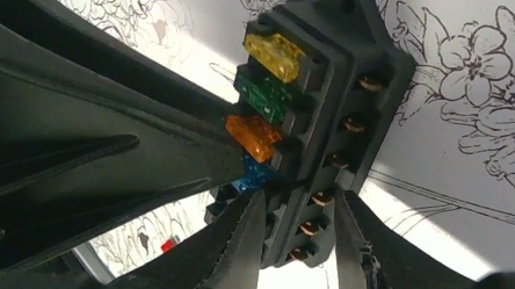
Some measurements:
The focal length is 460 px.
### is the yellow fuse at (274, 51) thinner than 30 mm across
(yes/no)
yes

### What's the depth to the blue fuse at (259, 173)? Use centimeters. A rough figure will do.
15 cm.

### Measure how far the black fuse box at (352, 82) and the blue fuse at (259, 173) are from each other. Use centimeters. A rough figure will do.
~4 cm

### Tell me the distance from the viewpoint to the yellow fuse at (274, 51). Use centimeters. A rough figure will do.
Estimated at 13 cm.

